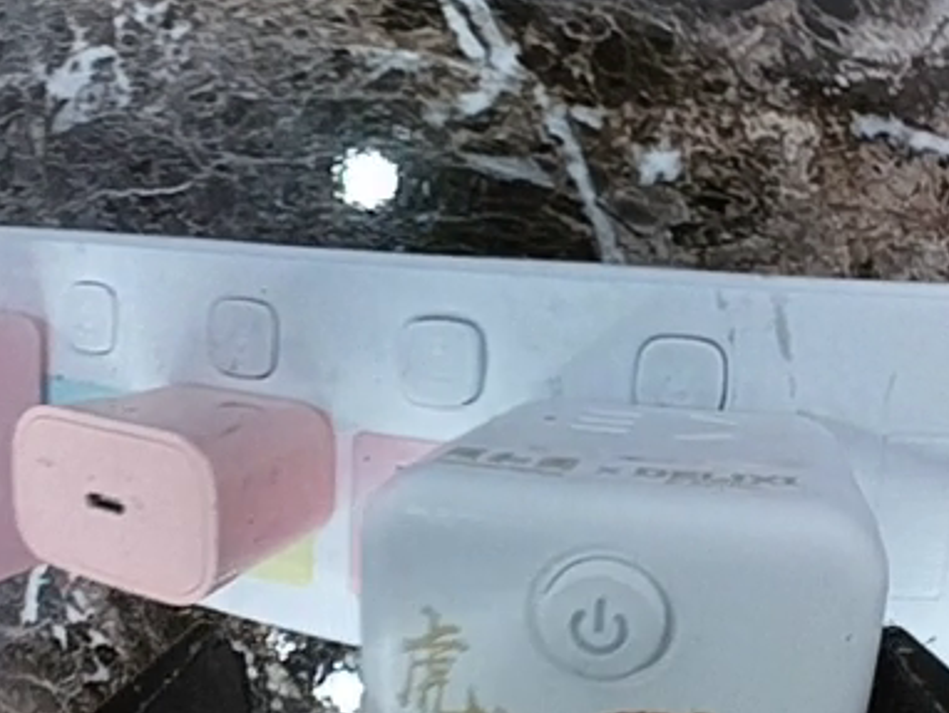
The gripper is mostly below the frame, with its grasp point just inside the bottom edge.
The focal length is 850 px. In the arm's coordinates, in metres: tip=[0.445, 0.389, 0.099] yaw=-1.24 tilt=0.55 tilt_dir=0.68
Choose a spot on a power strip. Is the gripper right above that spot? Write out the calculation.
Power strip: pixel (408, 346)
Going straight down, the gripper lands at: (551, 680)
Offset right in the picture: about -0.036 m
Offset up in the picture: about 0.039 m
Picture right, in the arm's axes = (cos(yaw), sin(yaw)) = (cos(-1.24), sin(-1.24)) = (0.325, -0.946)
Picture up, in the arm's axes = (-sin(yaw), cos(yaw)) = (0.946, 0.325)
Move = offset right * picture right + offset up * picture up = -0.036 * (0.325, -0.946) + 0.039 * (0.946, 0.325) = (0.025, 0.047) m
Goal = tip + move = (0.445, 0.389) + (0.025, 0.047) = (0.470, 0.436) m
Length of the move = sqrt(0.025^2 + 0.047^2) = 0.053 m
Lined up (within 0.02 m)? 0.053 >= 0.02, so no
